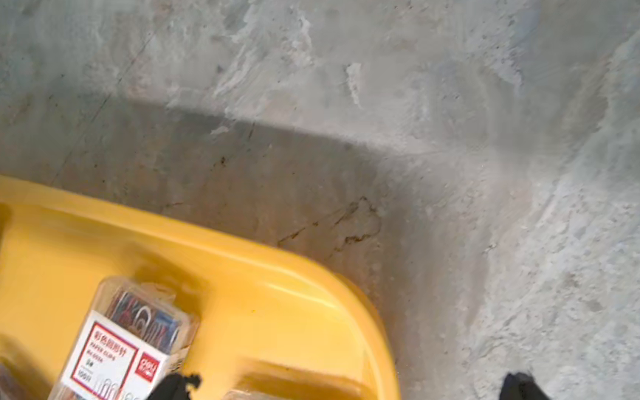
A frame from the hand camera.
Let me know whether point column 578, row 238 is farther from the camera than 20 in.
No.
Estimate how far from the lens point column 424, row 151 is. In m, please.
0.251
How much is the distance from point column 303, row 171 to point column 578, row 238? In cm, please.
13.7
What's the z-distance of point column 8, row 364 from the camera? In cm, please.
30.8
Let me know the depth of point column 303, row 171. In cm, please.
26.8
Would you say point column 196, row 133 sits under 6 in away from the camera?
No.
